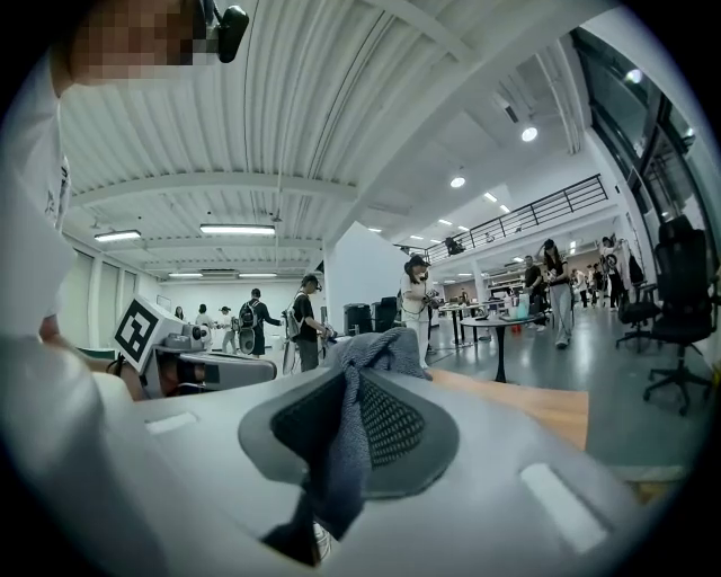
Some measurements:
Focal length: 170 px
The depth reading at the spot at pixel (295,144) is 1.40 metres.
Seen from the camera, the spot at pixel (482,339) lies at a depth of 2.98 metres.
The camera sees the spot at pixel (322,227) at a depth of 3.29 metres.
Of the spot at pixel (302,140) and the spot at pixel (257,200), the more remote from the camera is the spot at pixel (257,200).
